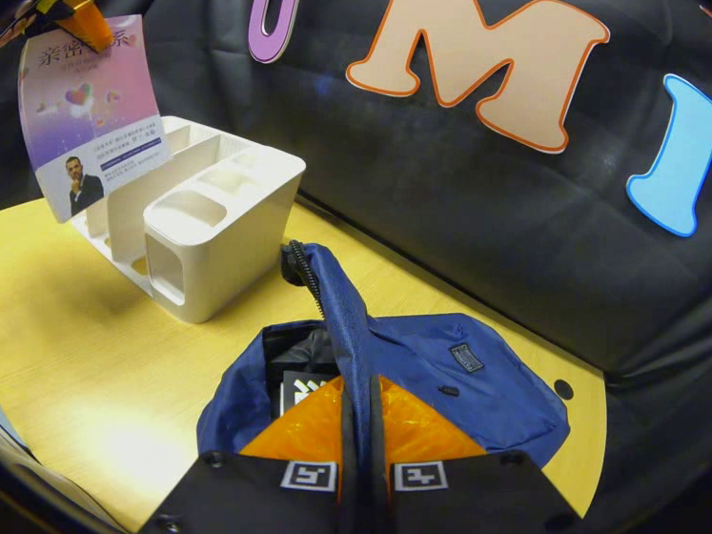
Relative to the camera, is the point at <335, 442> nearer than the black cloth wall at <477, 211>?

yes

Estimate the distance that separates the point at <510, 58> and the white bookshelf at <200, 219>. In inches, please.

18.9 inches

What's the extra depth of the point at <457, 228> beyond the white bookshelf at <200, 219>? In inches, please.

7.3 inches

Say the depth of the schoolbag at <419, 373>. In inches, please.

13.9 inches

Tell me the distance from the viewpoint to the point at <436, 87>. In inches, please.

14.8 inches

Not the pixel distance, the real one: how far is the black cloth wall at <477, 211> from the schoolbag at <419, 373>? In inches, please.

12.1 inches

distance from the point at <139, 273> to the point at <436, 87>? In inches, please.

21.1 inches

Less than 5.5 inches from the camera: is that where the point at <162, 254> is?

no

